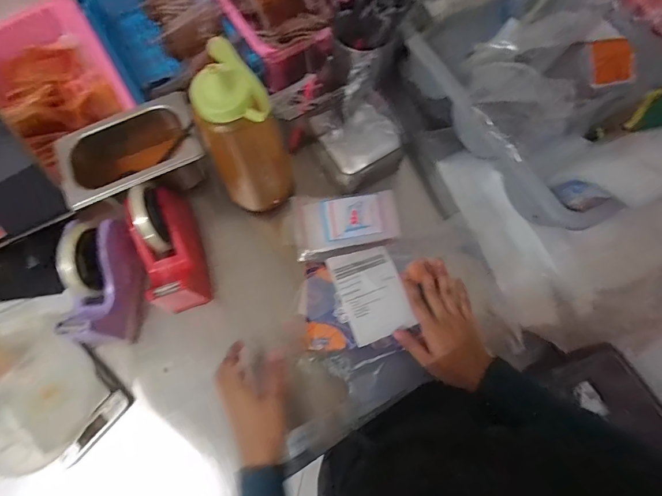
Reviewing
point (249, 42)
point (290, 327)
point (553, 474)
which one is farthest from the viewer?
point (249, 42)

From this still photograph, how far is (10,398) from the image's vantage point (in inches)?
18.36

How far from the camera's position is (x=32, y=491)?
49.8 centimetres

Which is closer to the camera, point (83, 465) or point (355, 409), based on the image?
point (355, 409)

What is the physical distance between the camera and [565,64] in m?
0.566

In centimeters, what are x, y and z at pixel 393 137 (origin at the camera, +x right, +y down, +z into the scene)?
(8.6, -15.2, 51.0)

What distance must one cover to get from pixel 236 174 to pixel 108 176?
0.684 feet

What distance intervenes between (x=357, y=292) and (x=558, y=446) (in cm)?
25.6

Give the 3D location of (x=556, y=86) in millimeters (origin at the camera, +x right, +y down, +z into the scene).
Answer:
(299, -214, 492)

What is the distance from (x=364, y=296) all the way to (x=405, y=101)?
1.252 ft

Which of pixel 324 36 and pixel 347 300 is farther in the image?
pixel 324 36

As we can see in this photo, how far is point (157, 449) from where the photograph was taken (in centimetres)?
60.7

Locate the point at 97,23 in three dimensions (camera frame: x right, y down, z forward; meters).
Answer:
(-0.380, -0.365, 0.603)

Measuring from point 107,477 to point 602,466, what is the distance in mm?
643

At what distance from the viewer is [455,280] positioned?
45.8 centimetres

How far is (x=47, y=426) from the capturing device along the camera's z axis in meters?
0.459

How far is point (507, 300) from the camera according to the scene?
0.495 meters

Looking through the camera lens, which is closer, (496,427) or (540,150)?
(496,427)

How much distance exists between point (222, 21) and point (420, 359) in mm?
583

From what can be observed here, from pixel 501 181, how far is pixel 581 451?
12.95 inches

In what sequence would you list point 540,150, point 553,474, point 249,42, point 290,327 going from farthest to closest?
point 249,42 > point 290,327 > point 540,150 > point 553,474

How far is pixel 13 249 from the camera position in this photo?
537 mm

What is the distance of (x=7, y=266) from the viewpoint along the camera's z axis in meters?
0.533
